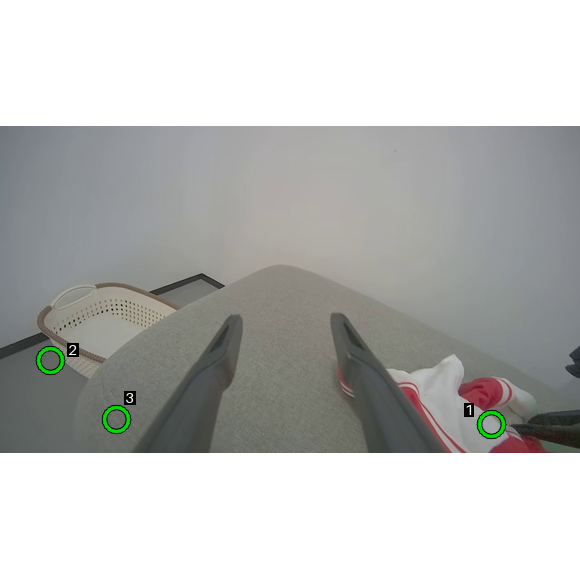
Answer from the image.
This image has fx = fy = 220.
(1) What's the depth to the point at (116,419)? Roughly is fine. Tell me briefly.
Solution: 9 in or so.
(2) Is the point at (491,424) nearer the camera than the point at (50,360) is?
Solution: Yes.
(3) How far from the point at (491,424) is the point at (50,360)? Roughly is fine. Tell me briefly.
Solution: Around 36 in, point to point.
